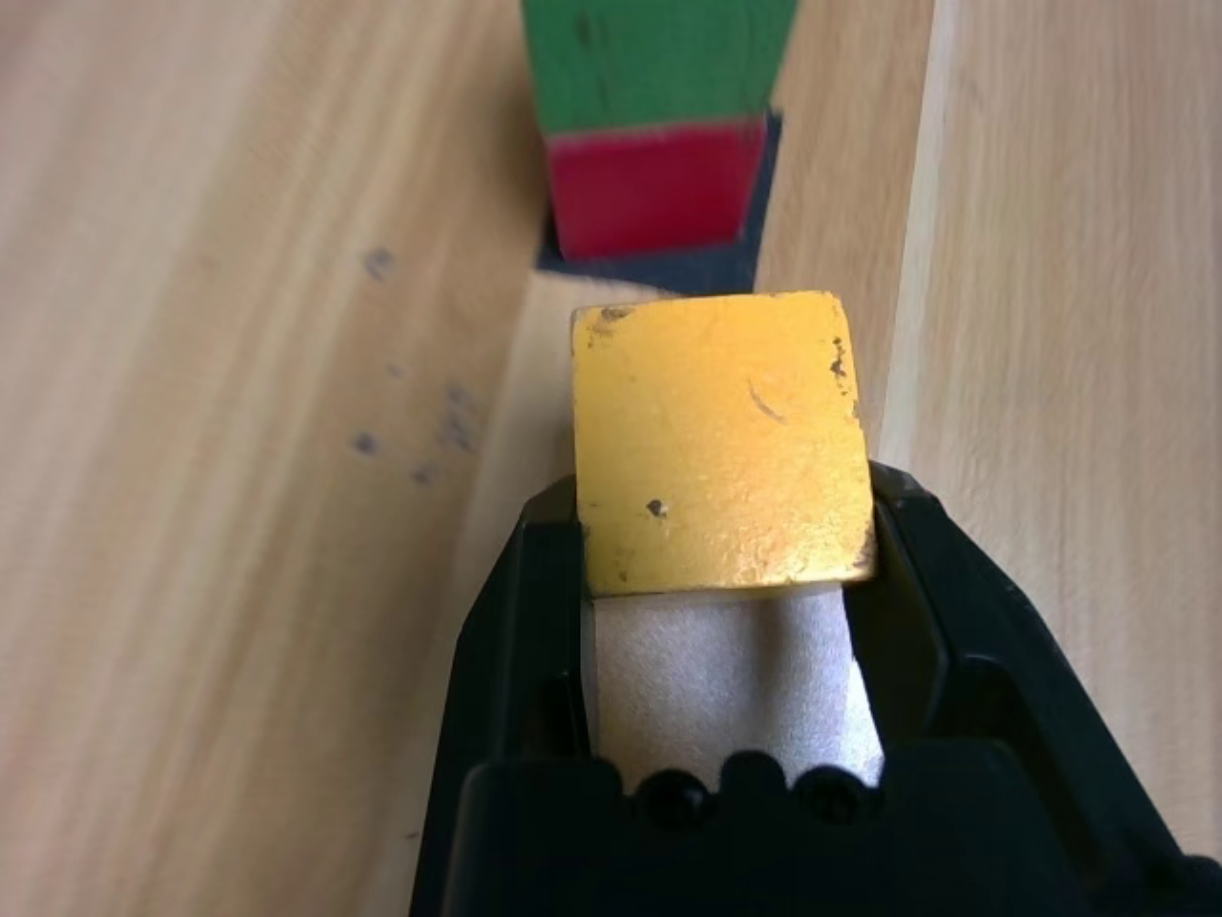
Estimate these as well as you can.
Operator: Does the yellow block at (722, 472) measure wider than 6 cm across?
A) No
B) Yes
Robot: A
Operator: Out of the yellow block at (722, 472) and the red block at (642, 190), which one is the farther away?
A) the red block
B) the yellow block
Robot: A
